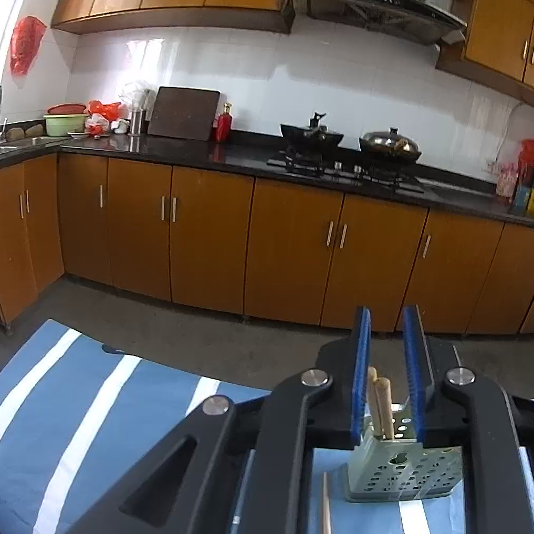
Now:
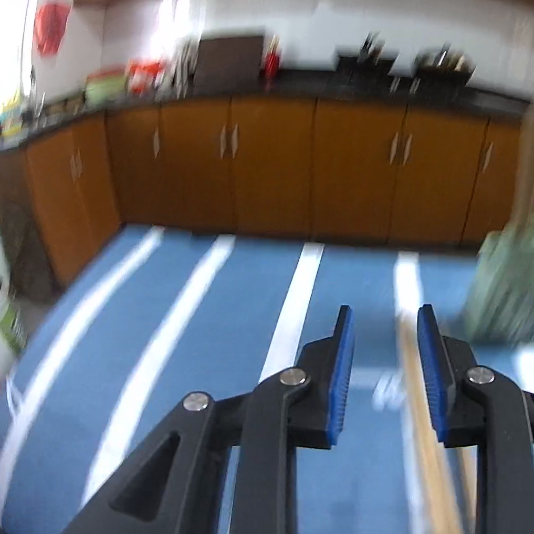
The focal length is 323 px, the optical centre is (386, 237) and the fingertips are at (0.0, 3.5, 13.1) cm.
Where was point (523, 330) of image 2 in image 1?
[405, 491]
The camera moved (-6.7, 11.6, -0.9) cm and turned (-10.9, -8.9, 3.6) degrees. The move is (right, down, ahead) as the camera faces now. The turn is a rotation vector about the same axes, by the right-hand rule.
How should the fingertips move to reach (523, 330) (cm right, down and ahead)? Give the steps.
Match in image 1: (405, 491)
Lens distortion: too large to triangulate
Depth by eye ≈ 32.5 cm
Right of the camera ≈ 15.2 cm
Down from the camera ≈ 10.4 cm
From the fingertips = (right, down, depth) − fingertips = (15.2, 10.4, 32.5) − (0.0, 3.5, 13.1) = (15.2, 6.9, 19.4) cm
Between the fingers? no
